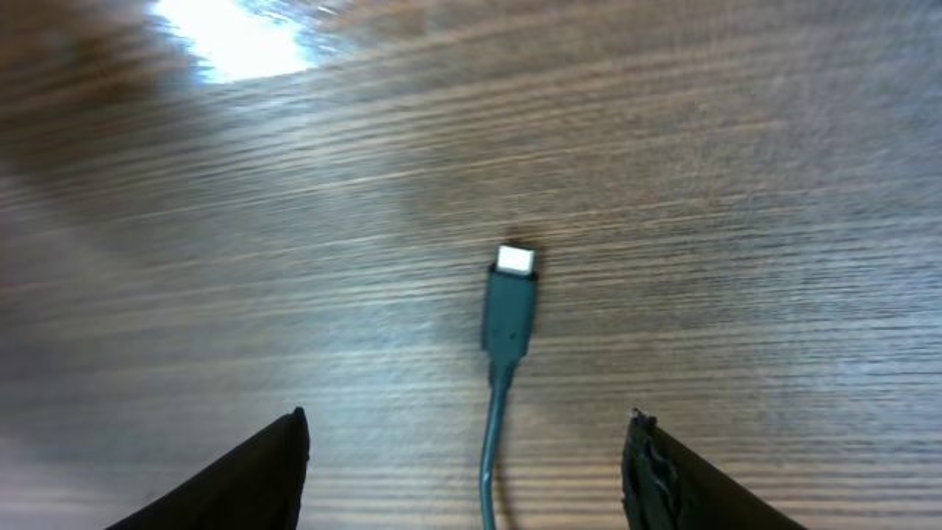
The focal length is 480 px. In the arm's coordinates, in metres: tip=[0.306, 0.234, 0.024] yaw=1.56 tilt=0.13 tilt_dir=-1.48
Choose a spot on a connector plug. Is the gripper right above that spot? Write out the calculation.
Connector plug: at (511, 301)
Spot straight below the gripper: (482, 345)
Error right in the picture ≈ 0.007 m
Error up in the picture ≈ 0.014 m
Picture right, in the arm's axes = (cos(yaw), sin(yaw)) = (cos(1.56), sin(1.56)) = (0.011, 1.000)
Picture up, in the arm's axes = (-sin(yaw), cos(yaw)) = (-1.000, 0.011)
Move = error right × picture right + error up × picture up = 0.007 × (0.011, 1.000) + 0.014 × (-1.000, 0.011) = (-0.014, 0.007) m
New position = tip + move = (0.306, 0.234) + (-0.014, 0.007) = (0.292, 0.241) m
Distance to move = √((-0.014)² + 0.007²) = 0.016 m
Lined up (within 0.02 m)? 0.016 < 0.02, so yes
